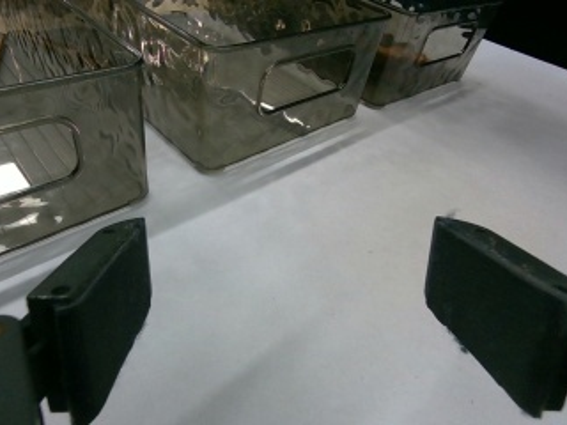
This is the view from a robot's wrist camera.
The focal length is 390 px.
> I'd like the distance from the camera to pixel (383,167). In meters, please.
0.269
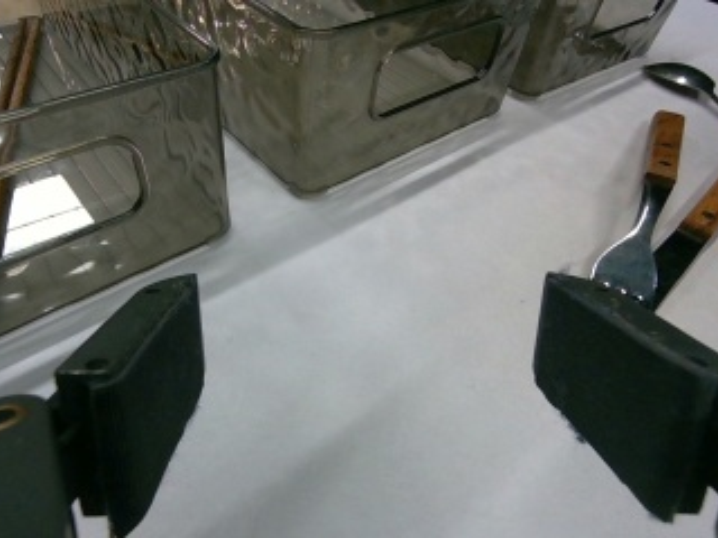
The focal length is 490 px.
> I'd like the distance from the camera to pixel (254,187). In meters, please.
0.228
